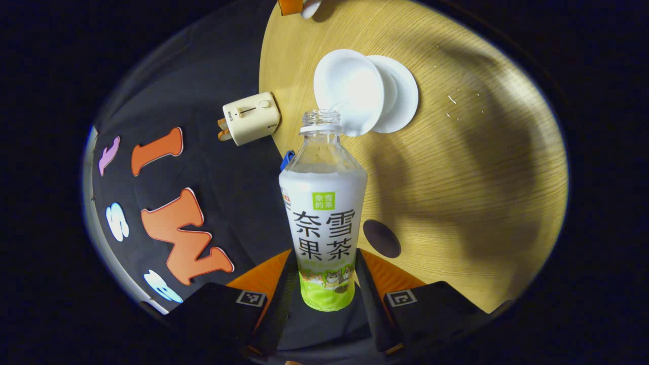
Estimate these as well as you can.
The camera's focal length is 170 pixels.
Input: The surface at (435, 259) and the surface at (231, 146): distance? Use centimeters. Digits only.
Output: 82.8
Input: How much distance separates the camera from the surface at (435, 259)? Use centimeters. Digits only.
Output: 19.7
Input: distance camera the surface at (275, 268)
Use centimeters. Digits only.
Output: 10.1
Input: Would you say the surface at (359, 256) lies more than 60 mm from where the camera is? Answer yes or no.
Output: Yes
